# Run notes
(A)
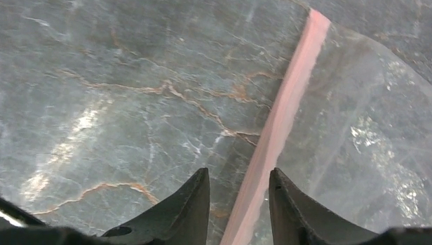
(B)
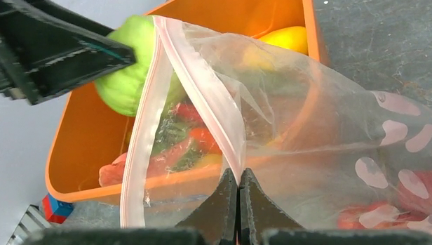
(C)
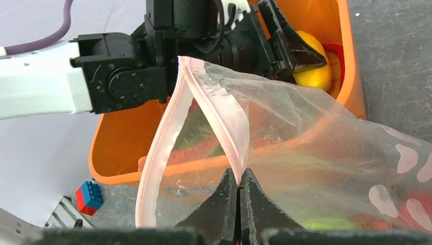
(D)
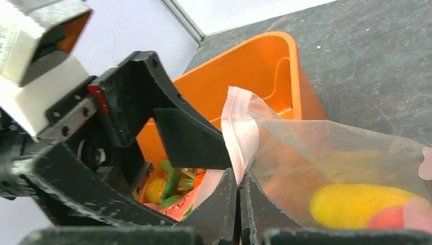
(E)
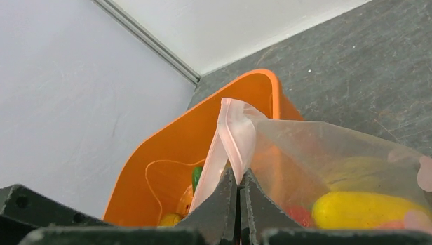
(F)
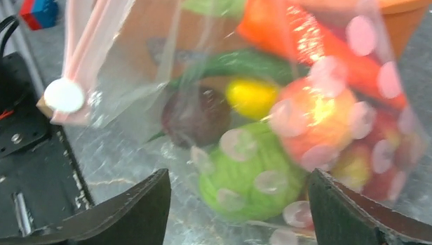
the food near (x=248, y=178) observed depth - 22 centimeters.
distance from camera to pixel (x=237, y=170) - 22 centimeters.
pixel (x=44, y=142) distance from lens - 40 centimeters.
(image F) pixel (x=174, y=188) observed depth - 34 centimeters.
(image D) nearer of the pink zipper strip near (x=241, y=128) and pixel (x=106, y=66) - The pink zipper strip near (x=241, y=128).
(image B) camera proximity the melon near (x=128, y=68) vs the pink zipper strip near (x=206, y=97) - The pink zipper strip.
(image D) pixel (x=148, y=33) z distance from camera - 97 centimeters.
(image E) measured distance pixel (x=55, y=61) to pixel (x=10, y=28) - 11 centimeters.
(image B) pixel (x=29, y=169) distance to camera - 73 centimeters.
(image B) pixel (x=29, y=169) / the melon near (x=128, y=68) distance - 60 centimeters.
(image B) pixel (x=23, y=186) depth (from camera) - 73 centimeters.
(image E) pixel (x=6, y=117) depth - 74 centimeters.
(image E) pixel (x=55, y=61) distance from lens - 83 centimeters.
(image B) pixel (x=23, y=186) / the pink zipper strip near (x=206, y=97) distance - 75 centimeters.
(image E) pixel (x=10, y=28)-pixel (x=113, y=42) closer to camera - Pixel (x=10, y=28).
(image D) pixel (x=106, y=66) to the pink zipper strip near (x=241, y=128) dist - 83 centimeters.
